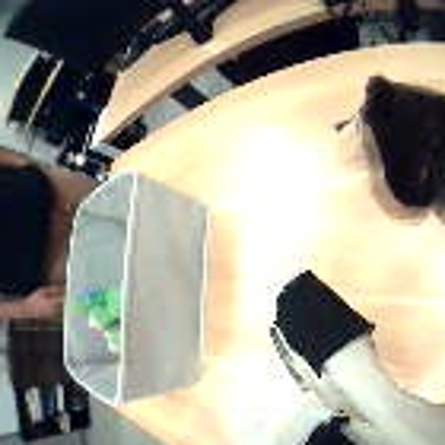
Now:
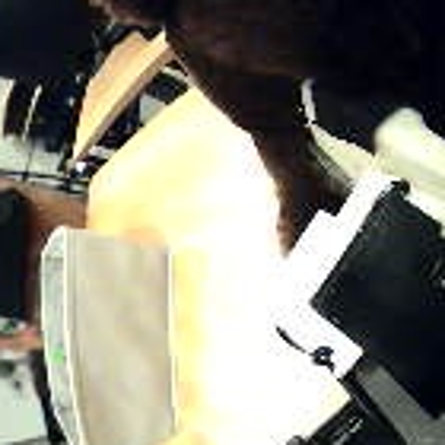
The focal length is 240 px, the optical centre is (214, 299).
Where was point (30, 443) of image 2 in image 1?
[0, 439]
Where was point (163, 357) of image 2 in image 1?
[196, 300]
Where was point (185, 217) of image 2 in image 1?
[226, 185]
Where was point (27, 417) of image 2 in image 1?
out of view
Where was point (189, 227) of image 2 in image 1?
[228, 192]
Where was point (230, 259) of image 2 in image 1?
[267, 213]
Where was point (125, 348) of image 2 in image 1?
[170, 282]
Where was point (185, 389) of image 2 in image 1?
[214, 332]
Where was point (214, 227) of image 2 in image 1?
[253, 191]
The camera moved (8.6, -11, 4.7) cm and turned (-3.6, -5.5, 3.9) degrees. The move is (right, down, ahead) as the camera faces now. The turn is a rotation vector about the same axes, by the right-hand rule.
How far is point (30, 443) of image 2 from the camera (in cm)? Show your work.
Same point in image 1: (0, 439)
Lens distortion: too large to triangulate
Estimated depth ≈ 195.7 cm
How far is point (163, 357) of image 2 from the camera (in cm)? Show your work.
Same point in image 1: (196, 300)
Lens distortion: small
Corrected for the turn = (196, 300) rotated by (3.6, 5.5, -3.9) degrees = (219, 285)
Shift in y = 285 − 357 = -72 px
Pixels from centre = 285 − 299 = -14 px
Depth = (focal length × move down − pixels from centre × move ahead) / shift = (240 × (-11) − (-14) × 4.7) / (-72) = (-2640 − (-65.8)) / (-72) = -2574.2 / (-72) = 35.8 cm
